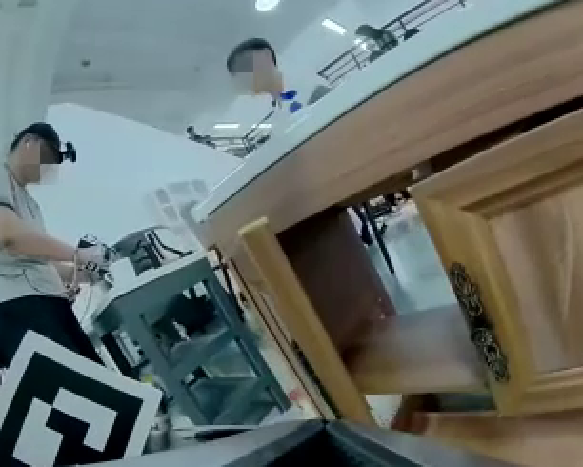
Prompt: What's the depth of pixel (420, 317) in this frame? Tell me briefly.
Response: Maybe 50.3 cm.

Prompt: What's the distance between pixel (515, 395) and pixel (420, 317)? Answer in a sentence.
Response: They're about 28.5 cm apart.

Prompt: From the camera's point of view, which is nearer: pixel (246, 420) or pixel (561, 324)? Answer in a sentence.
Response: Pixel (561, 324) is closer.

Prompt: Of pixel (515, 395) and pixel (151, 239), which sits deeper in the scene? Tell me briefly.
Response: Farther: pixel (151, 239)

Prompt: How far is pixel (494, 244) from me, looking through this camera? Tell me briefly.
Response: Somewhere near 21.1 cm.

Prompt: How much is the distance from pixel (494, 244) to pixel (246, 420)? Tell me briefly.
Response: Around 121.5 cm, point to point.

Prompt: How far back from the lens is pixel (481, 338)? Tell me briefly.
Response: Roughly 22.8 cm.

